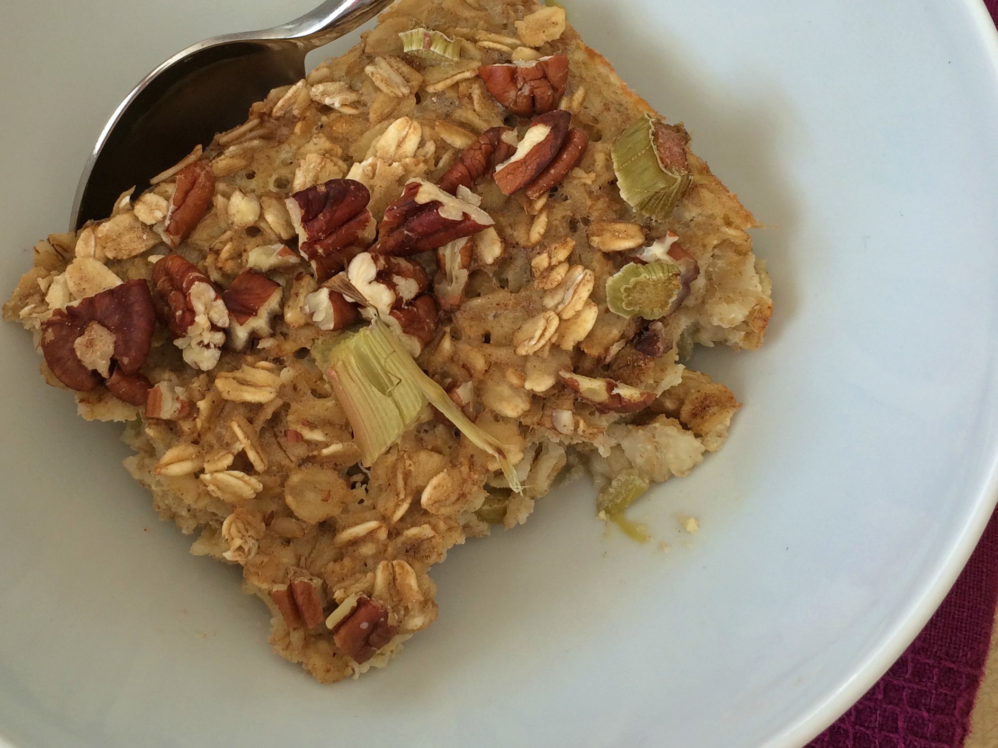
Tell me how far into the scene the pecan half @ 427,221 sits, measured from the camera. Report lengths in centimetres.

32.0cm

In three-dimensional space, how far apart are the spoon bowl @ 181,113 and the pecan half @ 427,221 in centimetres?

6.6cm

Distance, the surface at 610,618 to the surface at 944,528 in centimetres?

6.6cm

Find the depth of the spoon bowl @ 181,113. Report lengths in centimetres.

35.6cm

